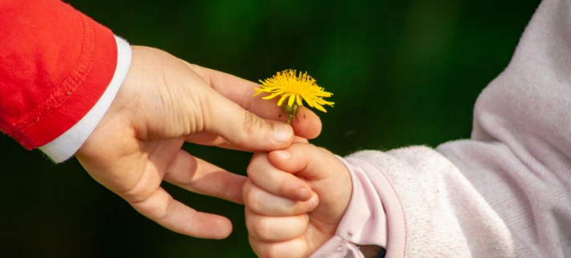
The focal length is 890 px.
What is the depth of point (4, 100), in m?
0.40
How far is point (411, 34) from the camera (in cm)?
61.9
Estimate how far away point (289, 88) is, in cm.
42.4
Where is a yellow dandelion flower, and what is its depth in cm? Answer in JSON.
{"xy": [294, 91], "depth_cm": 42.4}
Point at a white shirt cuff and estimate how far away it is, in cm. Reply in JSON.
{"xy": [94, 114], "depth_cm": 41.0}
